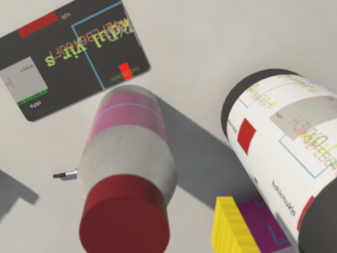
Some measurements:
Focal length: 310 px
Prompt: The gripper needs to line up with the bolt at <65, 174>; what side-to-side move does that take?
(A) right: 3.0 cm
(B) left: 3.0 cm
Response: B

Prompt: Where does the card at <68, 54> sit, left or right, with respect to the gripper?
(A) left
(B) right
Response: A

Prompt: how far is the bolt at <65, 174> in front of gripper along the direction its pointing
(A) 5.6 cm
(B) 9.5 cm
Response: B

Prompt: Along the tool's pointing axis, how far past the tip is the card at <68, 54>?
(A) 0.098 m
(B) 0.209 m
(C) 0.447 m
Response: A

